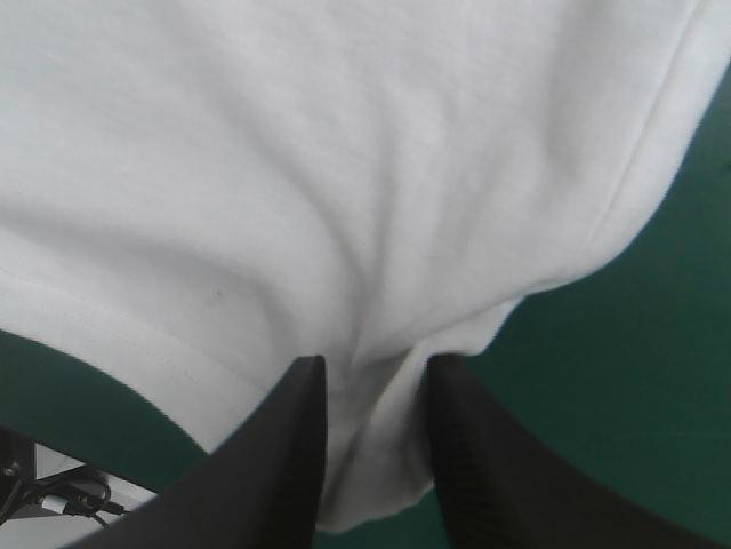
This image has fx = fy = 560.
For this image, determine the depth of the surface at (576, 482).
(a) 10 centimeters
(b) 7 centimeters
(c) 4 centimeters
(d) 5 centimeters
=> b
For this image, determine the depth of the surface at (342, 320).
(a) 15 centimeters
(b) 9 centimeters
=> a
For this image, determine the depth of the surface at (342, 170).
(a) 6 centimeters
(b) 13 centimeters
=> b
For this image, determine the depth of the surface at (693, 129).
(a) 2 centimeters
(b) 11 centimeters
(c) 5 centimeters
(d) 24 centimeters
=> b
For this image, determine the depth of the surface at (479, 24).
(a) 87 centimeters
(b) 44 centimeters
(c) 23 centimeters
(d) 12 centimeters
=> d
